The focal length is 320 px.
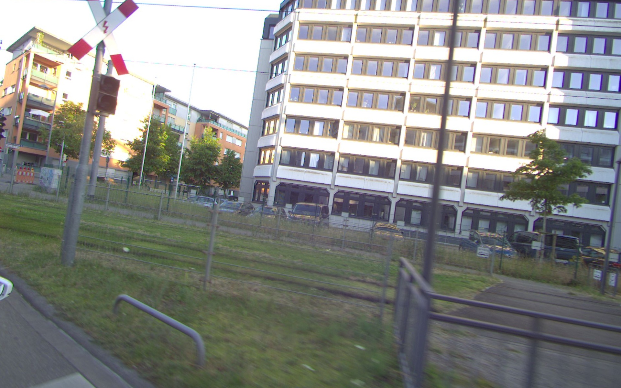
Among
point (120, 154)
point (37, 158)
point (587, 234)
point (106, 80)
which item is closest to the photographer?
point (106, 80)

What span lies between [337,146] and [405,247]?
1946cm

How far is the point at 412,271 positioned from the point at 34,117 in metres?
49.9

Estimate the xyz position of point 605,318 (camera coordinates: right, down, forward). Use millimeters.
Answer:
(6483, 2465, 7052)

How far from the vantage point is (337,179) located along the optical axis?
31296mm

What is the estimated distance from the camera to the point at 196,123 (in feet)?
213

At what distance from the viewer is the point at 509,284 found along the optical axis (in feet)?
33.5

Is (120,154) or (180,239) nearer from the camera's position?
(180,239)

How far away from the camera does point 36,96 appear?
126 ft

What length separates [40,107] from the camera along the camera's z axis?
39.9 meters

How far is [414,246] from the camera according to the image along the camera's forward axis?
44.8 ft

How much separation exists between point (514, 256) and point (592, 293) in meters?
3.53

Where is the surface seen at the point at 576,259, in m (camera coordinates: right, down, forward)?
(11.31, 2.35, 13.65)

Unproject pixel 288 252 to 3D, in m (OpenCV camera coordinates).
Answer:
(-0.73, 1.46, 9.68)

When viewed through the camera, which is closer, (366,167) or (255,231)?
(255,231)

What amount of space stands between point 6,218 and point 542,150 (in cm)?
1931

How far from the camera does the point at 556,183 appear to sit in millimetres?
13808

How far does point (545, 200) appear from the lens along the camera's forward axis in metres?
13.7

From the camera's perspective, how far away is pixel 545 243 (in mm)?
12350

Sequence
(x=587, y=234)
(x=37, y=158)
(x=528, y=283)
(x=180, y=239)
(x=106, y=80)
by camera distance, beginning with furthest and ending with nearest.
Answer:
(x=37, y=158)
(x=587, y=234)
(x=528, y=283)
(x=180, y=239)
(x=106, y=80)

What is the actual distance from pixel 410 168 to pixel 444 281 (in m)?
23.3

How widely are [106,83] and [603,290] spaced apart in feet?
49.3

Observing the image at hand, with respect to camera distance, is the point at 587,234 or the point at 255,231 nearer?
the point at 255,231
